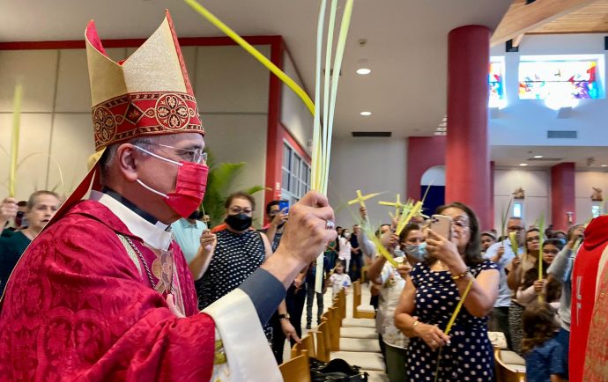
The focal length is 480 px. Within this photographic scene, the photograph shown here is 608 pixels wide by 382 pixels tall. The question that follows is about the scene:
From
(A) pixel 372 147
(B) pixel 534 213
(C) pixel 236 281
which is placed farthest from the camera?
(B) pixel 534 213

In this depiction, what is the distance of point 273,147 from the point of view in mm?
7215

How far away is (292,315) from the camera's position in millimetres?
4676

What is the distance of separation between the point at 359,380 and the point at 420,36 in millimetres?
5958

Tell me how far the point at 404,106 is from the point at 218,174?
236 inches

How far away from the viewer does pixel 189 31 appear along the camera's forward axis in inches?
274

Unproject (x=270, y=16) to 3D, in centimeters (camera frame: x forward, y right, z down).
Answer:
(641, -45, -232)

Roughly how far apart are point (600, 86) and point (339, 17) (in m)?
10.9

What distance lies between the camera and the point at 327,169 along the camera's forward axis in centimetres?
105

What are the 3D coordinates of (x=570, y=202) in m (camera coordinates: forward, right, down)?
(16.55, 9.12, 0.41)

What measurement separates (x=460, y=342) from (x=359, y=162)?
512 inches

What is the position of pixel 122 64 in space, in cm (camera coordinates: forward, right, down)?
(112, -42, -29)

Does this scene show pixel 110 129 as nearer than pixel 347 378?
Yes

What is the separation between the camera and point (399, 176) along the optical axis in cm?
1463

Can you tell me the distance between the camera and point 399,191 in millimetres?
14523

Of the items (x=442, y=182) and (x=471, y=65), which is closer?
(x=471, y=65)

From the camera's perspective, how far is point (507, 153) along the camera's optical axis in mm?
14797

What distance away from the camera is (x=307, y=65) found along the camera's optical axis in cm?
827

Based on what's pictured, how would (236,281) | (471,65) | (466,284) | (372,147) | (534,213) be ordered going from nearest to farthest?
1. (466,284)
2. (236,281)
3. (471,65)
4. (372,147)
5. (534,213)

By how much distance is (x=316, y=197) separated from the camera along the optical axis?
97 cm

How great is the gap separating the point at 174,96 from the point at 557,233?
23.5ft

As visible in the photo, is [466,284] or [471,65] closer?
[466,284]

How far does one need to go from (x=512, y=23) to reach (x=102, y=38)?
639 centimetres
